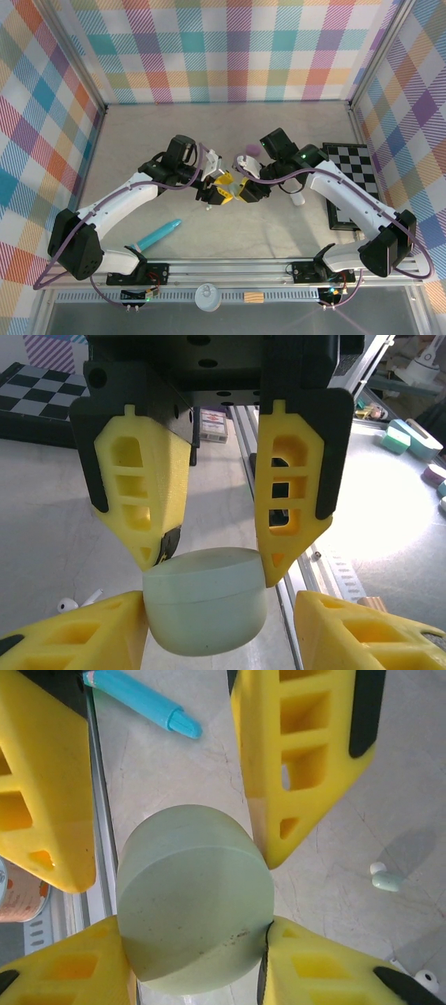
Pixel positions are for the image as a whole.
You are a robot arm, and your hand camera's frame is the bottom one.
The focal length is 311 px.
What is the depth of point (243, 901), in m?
0.076
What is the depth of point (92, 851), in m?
0.092
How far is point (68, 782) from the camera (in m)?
0.084
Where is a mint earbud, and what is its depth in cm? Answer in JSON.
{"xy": [387, 880], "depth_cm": 25.8}
